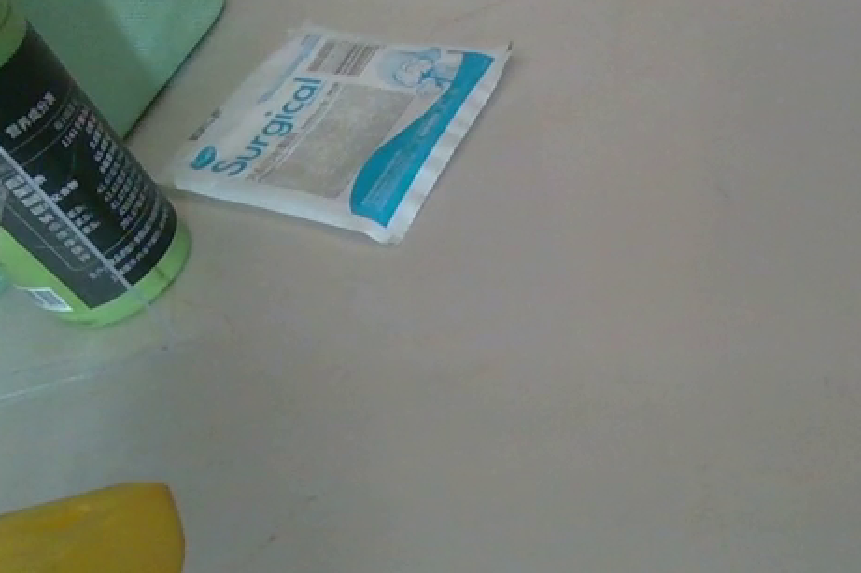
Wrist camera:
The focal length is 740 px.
- With 40 cm more along my pointing direction, would I still be short of the flat Surgical packet seen at column 340, row 129?
- no
- Do you need to move left to be aligned with the flat Surgical packet seen at column 340, row 129?
- yes
- How far laterally do the gripper fingers have to travel to be aligned with the green bottle seen at column 51, row 176? Roughly is fine.
- It comes to 13 cm to the left.
- Along the approach vector, what's the offset from the TCP to the green bottle seen at column 51, row 176? Roughly is fine.
- About 11 cm, forward only.
